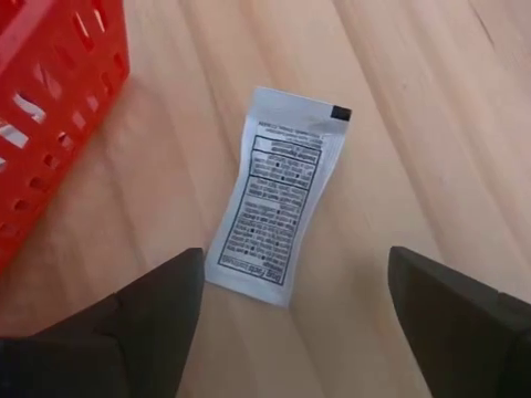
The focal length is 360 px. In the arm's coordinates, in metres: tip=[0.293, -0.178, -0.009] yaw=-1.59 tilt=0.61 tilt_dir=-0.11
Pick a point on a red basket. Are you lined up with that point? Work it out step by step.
Red basket: at (3, 132)
Spot straight below the gripper: (298, 262)
Gap right in the image ≈ -0.066 m
Gap up in the image ≈ 0.022 m
Image right, in the arm's axes = (cos(yaw), sin(yaw)) = (cos(-1.59), sin(-1.59)) = (-0.019, -1.000)
Image up, in the arm's axes = (-sin(yaw), cos(yaw)) = (1.000, -0.019)
Move = gap right × image right + gap up × image up = -0.066 × (-0.019, -1.000) + 0.022 × (1.000, -0.019) = (0.023, 0.066) m
Goal = tip + move = (0.293, -0.178) + (0.023, 0.066) = (0.316, -0.112) m
Length of the move = √(0.023² + 0.066²) = 0.070 m
Lined up (within 0.02 m)? 0.070 ≥ 0.02, so no
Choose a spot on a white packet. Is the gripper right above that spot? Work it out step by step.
White packet: at (277, 199)
Spot straight below the gripper: (298, 262)
Gap right in the image ≈ -0.006 m
Gap up in the image ≈ 0.020 m
Image right, in the arm's axes = (cos(yaw), sin(yaw)) = (cos(-1.59), sin(-1.59)) = (-0.019, -1.000)
Image up, in the arm's axes = (-sin(yaw), cos(yaw)) = (1.000, -0.019)
Move = gap right × image right + gap up × image up = -0.006 × (-0.019, -1.000) + 0.020 × (1.000, -0.019) = (0.020, 0.006) m
Goal = tip + move = (0.293, -0.178) + (0.020, 0.006) = (0.313, -0.172) m
Length of the move = √(0.020² + 0.006²) = 0.021 m
Lined up (within 0.02 m)? 0.021 ≥ 0.02, so no
